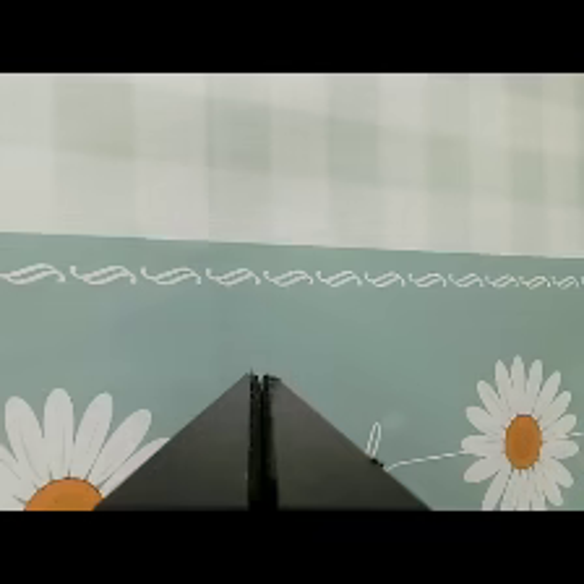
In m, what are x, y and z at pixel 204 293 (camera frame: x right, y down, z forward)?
(-0.035, -0.005, 0.329)

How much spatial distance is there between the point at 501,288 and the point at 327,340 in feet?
0.488

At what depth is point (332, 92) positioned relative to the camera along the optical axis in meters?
0.372

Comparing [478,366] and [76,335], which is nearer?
[76,335]

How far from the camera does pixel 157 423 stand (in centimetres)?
31.3

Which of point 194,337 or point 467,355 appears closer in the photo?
point 194,337

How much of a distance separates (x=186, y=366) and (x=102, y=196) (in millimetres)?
94

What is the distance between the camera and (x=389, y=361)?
38.5 cm

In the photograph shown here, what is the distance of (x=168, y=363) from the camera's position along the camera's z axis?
0.318m

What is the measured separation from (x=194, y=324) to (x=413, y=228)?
160 millimetres

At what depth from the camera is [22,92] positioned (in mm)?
288

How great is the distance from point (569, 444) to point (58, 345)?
371mm

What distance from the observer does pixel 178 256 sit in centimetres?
32.3

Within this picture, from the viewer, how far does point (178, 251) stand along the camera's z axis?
1.059 ft

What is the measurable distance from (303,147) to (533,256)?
0.657ft

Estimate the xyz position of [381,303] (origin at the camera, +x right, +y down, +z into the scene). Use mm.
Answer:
(67, 1, 384)

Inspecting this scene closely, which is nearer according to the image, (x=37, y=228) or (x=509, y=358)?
(x=37, y=228)

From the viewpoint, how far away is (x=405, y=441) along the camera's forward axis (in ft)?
1.274

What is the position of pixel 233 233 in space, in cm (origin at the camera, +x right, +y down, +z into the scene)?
(-2.1, -3.7, 33.8)

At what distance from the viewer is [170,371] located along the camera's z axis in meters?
0.318

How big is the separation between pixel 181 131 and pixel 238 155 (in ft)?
0.111
